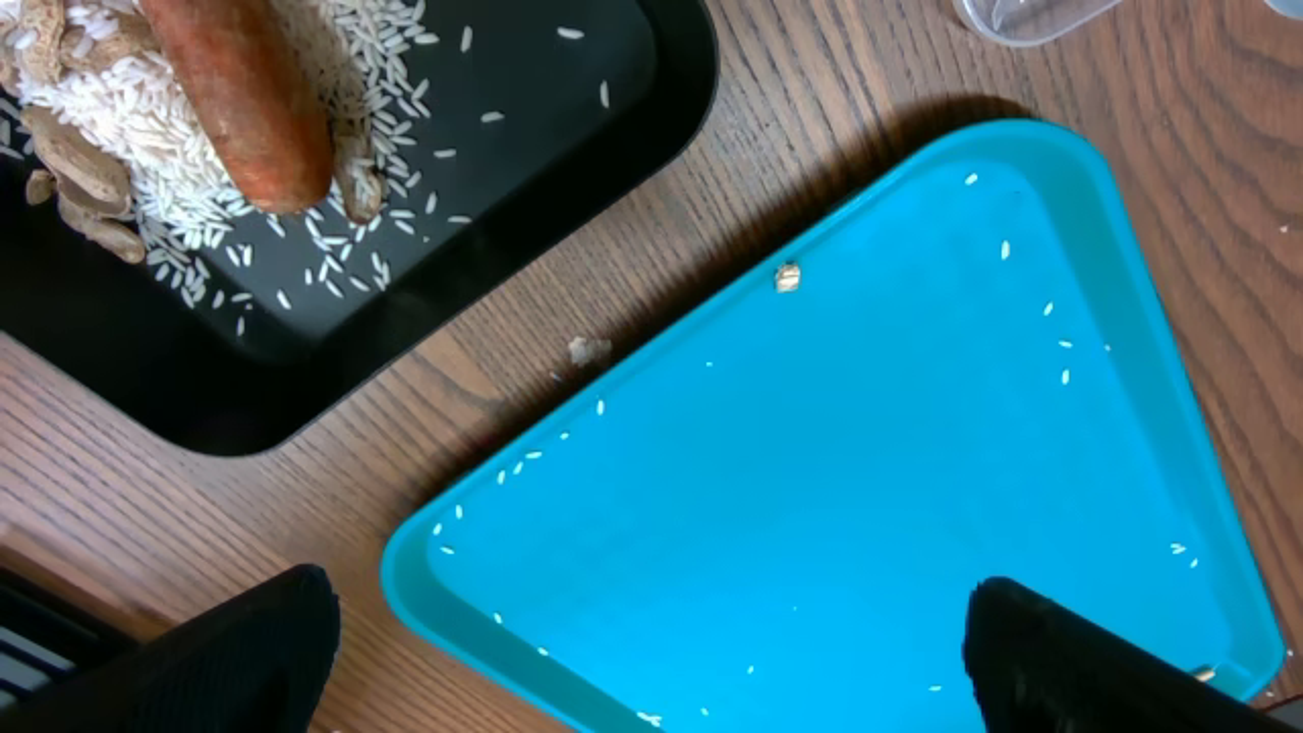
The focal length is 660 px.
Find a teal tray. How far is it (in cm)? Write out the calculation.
Pixel: (699, 567)
Opposite edges: (453, 653), (1187, 383)
Size in pixels = sqrt((1187 - 453)^2 + (653 - 383)^2) = 782 px
Actual size ≈ 31.4 cm
Distance = focal length * actual size / size in pixels = 660 * 31.4 / 782 = 26.5 cm
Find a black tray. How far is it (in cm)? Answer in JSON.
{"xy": [218, 389], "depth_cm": 20.6}
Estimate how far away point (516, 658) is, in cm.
30.0
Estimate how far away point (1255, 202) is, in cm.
23.2
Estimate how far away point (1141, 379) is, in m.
0.258
